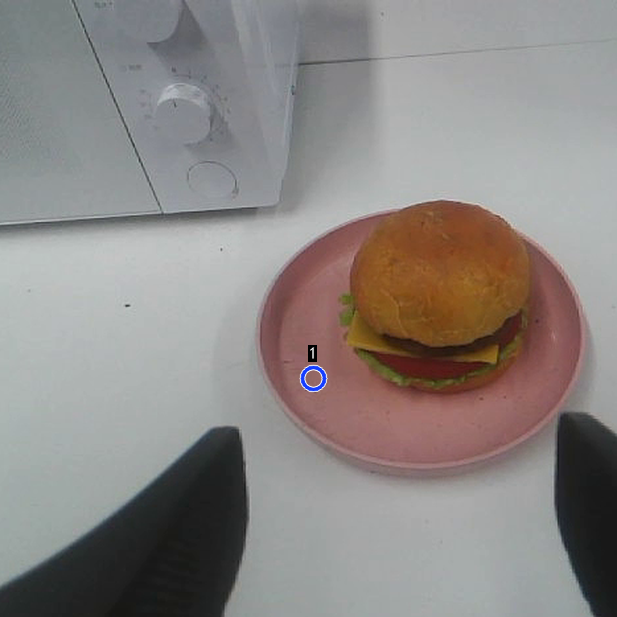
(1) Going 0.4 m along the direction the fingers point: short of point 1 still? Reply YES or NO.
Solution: NO
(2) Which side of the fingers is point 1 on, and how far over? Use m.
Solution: left: 0.042 m
